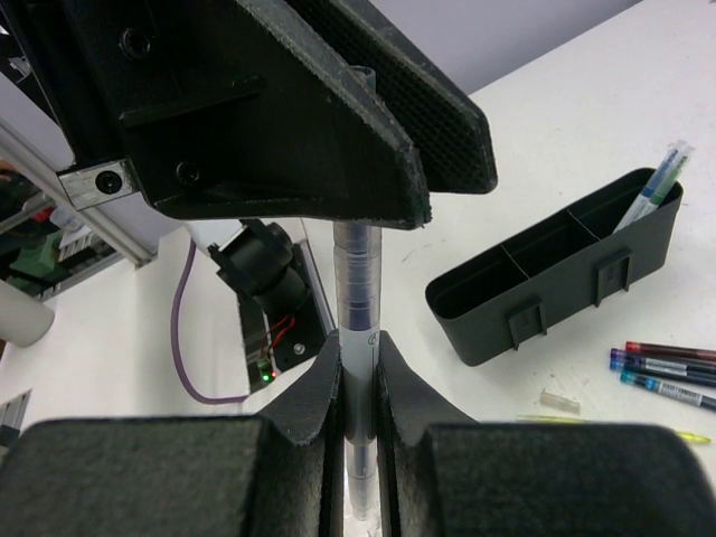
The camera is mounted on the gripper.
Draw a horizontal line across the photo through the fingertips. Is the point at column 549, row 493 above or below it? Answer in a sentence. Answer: In the photo, the point at column 549, row 493 is below the fingertips.
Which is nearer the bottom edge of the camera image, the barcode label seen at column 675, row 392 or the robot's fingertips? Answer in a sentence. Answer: The barcode label seen at column 675, row 392 is closer to the bottom edge than the robot's fingertips.
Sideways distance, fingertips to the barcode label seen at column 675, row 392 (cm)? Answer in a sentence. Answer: That's 26.0 cm right.
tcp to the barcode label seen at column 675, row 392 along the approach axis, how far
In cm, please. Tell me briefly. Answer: Estimated 7.7 cm.
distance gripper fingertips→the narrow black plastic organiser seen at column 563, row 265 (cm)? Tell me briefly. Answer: Roughly 28.3 cm.
